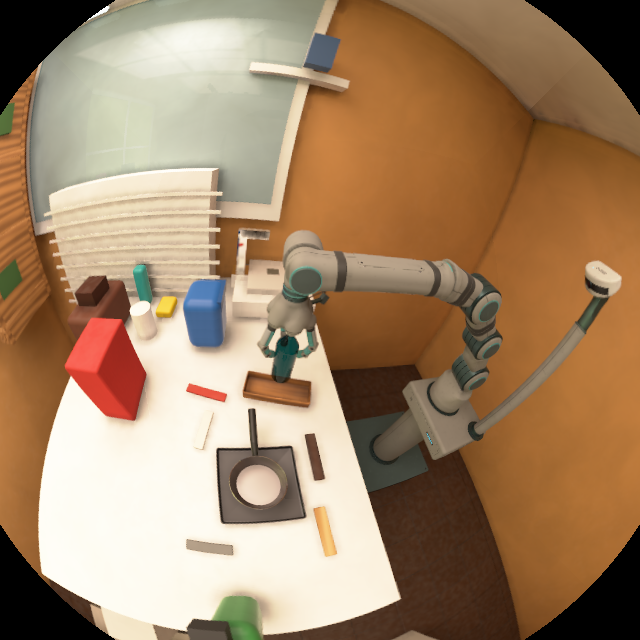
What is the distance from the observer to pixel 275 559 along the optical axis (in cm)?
33.1

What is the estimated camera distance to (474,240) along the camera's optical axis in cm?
134.0

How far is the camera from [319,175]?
0.93 m

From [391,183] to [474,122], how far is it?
0.74 m

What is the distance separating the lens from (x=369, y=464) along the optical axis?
109.5cm

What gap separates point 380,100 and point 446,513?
2565 mm

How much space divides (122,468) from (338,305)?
4.609 ft

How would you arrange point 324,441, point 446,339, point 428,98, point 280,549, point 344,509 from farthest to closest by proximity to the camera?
point 446,339 → point 428,98 → point 324,441 → point 344,509 → point 280,549

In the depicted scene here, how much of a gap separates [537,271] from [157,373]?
6.867ft

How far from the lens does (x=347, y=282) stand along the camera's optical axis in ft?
1.21

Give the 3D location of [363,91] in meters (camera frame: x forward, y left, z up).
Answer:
(0.654, -0.198, 1.038)

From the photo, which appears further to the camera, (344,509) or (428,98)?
(428,98)

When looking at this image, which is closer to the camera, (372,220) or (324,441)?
(324,441)

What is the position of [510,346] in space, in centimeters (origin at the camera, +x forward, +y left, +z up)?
(121.5, -134.4, -18.7)

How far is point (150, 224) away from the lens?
0.70 metres

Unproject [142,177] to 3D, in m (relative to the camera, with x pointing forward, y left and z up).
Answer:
(0.569, 0.682, 0.548)

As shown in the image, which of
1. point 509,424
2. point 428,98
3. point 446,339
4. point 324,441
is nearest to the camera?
point 324,441

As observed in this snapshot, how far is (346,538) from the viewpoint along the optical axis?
1.331 ft

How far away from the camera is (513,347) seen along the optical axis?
119.0 cm

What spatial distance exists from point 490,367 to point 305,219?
1639 mm

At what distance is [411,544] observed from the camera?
894 millimetres

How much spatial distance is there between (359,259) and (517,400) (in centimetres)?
71.0
